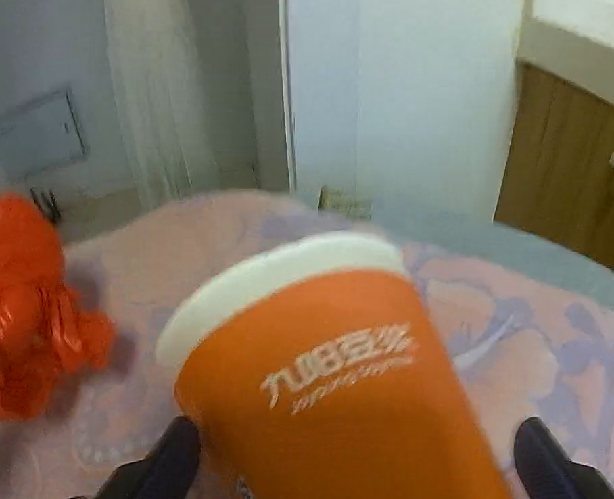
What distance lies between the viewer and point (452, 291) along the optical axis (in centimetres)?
18.6

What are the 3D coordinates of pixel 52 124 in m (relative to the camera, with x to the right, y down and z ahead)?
(-1.105, -0.577, 1.503)

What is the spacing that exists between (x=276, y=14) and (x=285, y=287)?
31.3 cm

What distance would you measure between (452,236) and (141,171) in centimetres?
64.1

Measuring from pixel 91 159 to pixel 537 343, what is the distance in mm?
1887

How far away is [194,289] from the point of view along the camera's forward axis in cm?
20.4

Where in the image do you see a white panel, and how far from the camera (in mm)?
(397, 44), 346 mm

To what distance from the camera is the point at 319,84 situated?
0.354 m

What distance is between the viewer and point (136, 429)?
0.486 feet

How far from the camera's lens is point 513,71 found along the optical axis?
38.4cm

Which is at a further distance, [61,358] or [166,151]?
[166,151]

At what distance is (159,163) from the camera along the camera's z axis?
714 mm

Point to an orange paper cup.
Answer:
[336,416]

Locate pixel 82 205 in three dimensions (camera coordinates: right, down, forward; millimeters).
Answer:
(-1021, -233, 1693)

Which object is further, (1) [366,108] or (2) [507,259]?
(1) [366,108]

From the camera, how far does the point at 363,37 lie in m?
0.335

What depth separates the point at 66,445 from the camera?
0.470 ft

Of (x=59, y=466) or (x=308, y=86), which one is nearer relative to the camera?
(x=59, y=466)

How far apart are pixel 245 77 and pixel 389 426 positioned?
70.0cm
